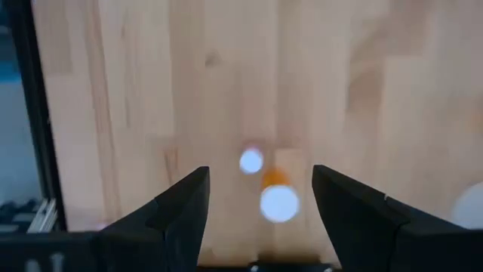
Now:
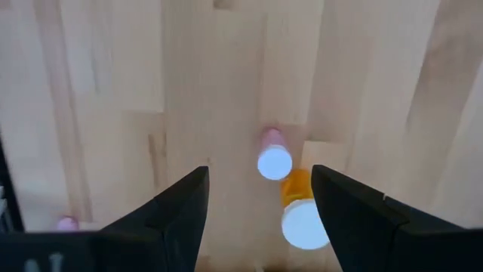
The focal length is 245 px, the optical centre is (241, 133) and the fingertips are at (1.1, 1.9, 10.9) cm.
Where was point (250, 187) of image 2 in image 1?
[239, 187]
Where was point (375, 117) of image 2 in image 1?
[322, 129]
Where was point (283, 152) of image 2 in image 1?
[260, 158]
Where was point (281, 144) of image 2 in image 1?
[258, 152]
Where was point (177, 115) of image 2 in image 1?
[184, 137]
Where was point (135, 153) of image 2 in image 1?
[155, 168]
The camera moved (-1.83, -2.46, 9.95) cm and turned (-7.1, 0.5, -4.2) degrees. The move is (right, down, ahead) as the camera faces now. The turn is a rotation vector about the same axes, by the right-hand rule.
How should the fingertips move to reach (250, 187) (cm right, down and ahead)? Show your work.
Match in image 1: (239, 187)
Lens distortion: small
With the camera's turn undone = (239, 187) rotated by (7.1, -0.5, 4.2) degrees = (234, 156)
Shift in y = 156 − 187 = -31 px
Pixels from centre = 156 − 133 = 23 px
Depth = (focal length × move down − pixels from centre × move ahead) / shift = (245 × (-2.46) − 23 × 9.95) / (-31) = (-602.7 − 228.85) / (-31) = -831.55 / (-31) = 26.8 cm
Right of the camera = (x − centre x) × depth / focal length = (250 − 241) × 26.8 / 245 = 1.0 cm
Down from the camera = (y − centre y) × depth / focal length = (187 − 133) × 26.8 / 245 = 5.9 cm
From the fingertips = (right, down, depth) − fingertips = (1.0, 5.9, 26.8) − (1.1, 1.9, 10.9) = (-0.1, 4.0, 15.9) cm
If I closed now, would that point be between the fingertips? no
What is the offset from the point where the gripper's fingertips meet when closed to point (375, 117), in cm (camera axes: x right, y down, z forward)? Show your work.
Match in image 1: (322, 129)
Lens distortion: small
With the camera's turn undone = (322, 129) rotated by (7.1, -0.5, 4.2) degrees = (321, 104)
Shift in x = 321 − 375 = -54 px
Pixels from centre = 321 − 241 = 80 px
Depth = (focal length × move right − pixels from centre × move ahead) / shift = (245 × (-1.83) − 80 × 9.95) / (-54) = (-448.35 − 796) / (-54) = -1244.35 / (-54) = 23.0 cm
Right of the camera = (x − centre x) × depth / focal length = (375 − 241) × 23.0 / 245 = 12.6 cm
Down from the camera = (y − centre y) × depth / focal length = (117 − 133) × 23.0 / 245 = -1.5 cm
From the fingertips = (right, down, depth) − fingertips = (12.6, -1.5, 23.0) − (1.1, 1.9, 10.9) = (11.5, -3.4, 12.1) cm
If I closed now, would that point be between the fingertips? no
